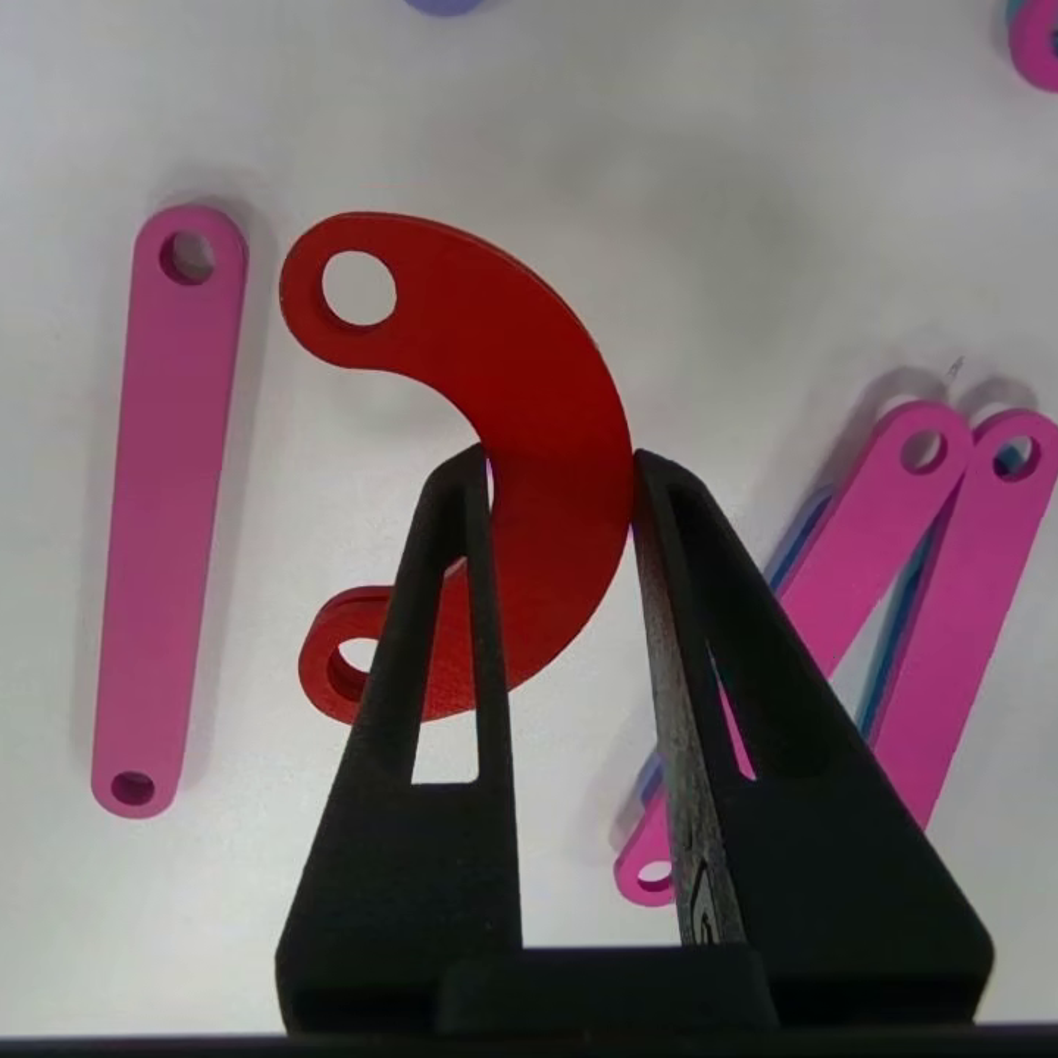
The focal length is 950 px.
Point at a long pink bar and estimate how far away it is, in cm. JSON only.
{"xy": [187, 306], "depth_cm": 16.2}
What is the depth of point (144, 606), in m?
0.18
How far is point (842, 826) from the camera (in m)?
0.07
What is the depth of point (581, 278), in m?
0.17
